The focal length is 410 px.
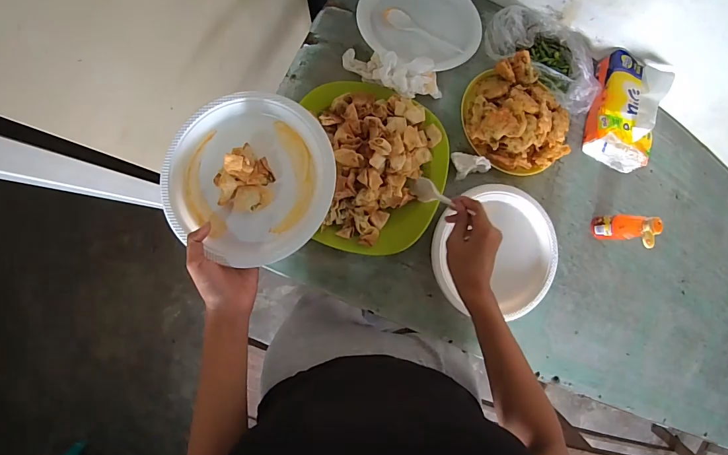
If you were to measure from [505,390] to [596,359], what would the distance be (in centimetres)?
35.4

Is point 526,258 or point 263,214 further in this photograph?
point 526,258

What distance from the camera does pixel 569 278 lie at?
0.625 meters

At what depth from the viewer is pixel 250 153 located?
448 millimetres

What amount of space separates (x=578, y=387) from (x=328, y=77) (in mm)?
689

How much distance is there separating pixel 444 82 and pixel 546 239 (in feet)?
0.989

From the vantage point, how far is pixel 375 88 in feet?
1.944

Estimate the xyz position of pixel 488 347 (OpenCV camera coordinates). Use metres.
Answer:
(0.144, 0.136, 0.438)

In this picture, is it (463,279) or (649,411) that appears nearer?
(463,279)

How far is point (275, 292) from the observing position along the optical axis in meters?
1.318

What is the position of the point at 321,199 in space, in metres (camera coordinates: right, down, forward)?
(-0.049, -0.032, 0.462)

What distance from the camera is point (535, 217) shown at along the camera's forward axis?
1.982 ft

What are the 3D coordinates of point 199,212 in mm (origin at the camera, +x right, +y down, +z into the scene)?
(-196, -21, 458)

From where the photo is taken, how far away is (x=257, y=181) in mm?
451

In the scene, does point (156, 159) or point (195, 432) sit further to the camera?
point (156, 159)

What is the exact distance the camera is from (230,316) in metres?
0.424

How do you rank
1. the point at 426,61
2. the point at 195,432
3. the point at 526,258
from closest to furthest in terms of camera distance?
1. the point at 195,432
2. the point at 426,61
3. the point at 526,258

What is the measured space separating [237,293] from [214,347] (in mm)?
66

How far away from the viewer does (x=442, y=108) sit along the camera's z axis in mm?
634

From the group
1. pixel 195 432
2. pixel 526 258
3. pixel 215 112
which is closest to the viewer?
pixel 195 432

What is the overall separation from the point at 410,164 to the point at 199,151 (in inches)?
11.17

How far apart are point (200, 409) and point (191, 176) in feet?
0.904

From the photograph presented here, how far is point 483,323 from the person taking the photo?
445 millimetres
